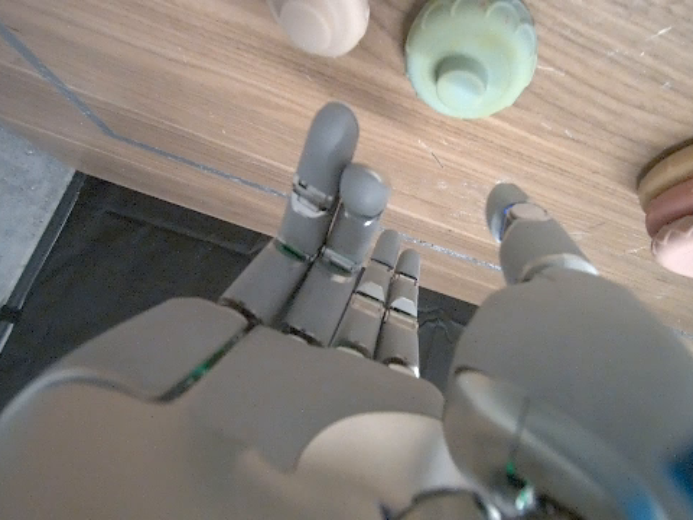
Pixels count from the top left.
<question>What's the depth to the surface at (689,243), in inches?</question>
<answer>6.2 in</answer>
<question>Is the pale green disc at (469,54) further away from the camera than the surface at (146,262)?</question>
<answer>no</answer>
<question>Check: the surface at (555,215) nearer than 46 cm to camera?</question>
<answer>yes</answer>
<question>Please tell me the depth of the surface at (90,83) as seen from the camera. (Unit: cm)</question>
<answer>33.7 cm</answer>
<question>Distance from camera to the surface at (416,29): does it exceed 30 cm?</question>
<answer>no</answer>
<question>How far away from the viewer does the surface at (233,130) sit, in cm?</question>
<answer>33.2 cm</answer>
